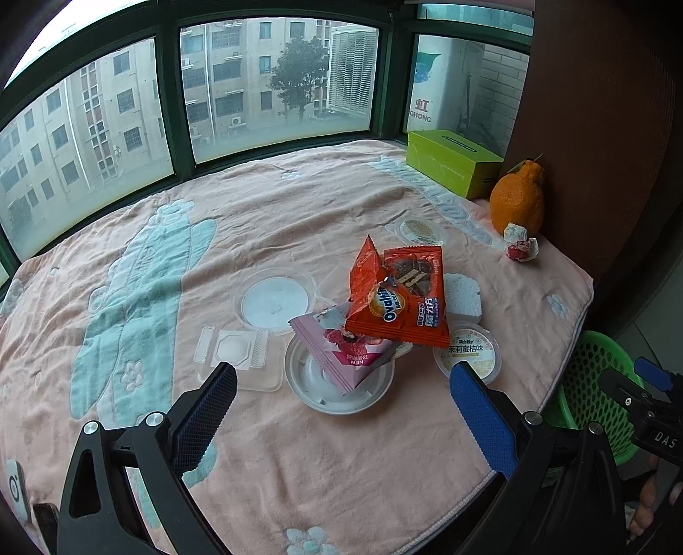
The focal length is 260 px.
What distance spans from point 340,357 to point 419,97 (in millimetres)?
1072

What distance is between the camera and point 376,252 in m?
0.242

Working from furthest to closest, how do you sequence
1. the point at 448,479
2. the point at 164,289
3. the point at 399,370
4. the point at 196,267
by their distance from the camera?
the point at 196,267, the point at 164,289, the point at 399,370, the point at 448,479

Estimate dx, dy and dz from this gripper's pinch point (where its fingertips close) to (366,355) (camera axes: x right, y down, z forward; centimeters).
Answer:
(2.0, 1.5, 6.5)

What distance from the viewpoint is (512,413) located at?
0.066 meters

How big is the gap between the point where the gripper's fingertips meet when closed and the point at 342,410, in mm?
97

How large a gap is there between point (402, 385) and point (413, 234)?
0.173 metres

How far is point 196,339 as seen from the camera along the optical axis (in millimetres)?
247

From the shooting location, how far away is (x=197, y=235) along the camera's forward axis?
0.369 m

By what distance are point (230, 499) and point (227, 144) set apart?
70.5cm

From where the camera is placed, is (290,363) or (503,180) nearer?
(290,363)

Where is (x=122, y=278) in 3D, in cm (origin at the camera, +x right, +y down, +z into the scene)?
(-33.5, -1.8, 30.0)

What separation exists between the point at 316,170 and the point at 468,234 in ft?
1.116

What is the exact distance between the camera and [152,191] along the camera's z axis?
0.474m

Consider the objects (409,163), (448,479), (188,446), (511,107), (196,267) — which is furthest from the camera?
(511,107)

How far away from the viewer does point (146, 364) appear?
8.61 inches

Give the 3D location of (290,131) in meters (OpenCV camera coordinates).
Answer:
(-0.139, -0.443, 0.629)

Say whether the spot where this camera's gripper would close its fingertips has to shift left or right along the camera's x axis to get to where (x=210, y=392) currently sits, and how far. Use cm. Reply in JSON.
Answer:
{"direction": "left", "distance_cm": 4.7}

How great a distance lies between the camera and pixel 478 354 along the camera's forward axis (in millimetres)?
215

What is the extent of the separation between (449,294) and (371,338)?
0.368 ft

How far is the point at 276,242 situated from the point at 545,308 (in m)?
0.392

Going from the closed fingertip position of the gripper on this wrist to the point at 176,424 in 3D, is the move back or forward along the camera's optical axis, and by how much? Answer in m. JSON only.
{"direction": "back", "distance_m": 0.068}

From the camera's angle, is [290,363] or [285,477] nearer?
[285,477]

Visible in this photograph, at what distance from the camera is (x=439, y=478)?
0.536 ft

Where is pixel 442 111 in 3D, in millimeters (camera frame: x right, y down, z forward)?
(392, -688, 782)

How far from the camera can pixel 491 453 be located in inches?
2.53

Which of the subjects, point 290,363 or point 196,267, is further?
point 196,267
